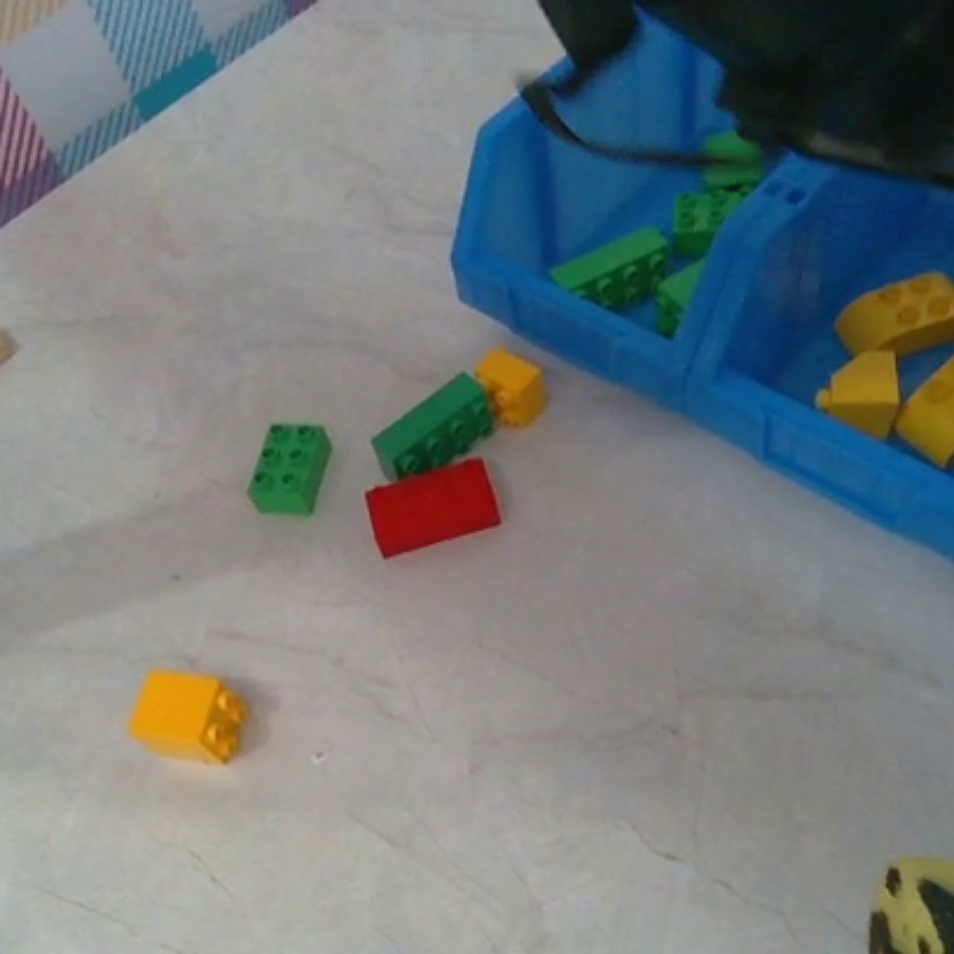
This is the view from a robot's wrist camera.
Compare the small green brick at 295,454 with the small yellow brick at 190,714: which one is closer to the camera?
=> The small yellow brick.
Sanity check: how long is the small green brick at 295,454 really?
=> About 0.053 metres.
the small yellow brick at 190,714 how wide
=> About 0.049 metres.
How wide is the small green brick at 295,454 from the gripper's point of view?
=> About 0.036 metres.
Compute the depth of the long green brick at 616,274 in camera coordinates.
=> About 0.501 metres.
what's the real distance the small yellow brick at 190,714 to the long green brick at 616,274
=> About 0.322 metres.
